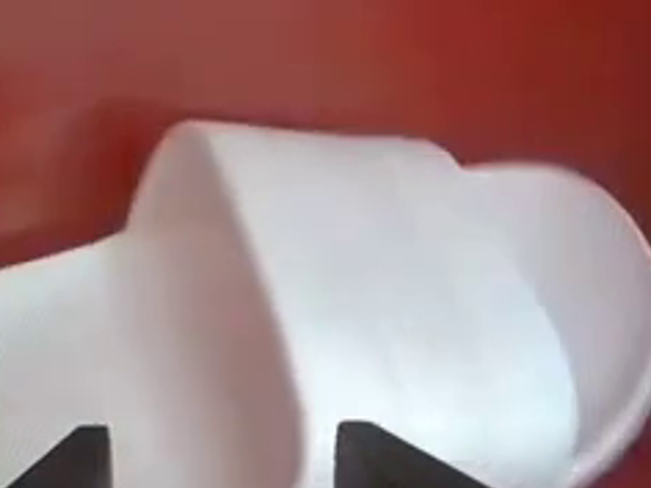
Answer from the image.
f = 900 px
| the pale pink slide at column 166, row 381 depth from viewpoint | 8 inches |
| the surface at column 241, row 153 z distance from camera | 8 inches |
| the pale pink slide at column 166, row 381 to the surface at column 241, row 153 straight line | 2 inches |
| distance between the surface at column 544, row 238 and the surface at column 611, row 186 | 4 inches |
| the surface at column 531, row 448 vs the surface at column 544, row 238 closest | The surface at column 531, row 448 |
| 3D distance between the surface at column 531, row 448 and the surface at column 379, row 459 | 5 inches |
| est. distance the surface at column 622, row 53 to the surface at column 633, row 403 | 6 inches |
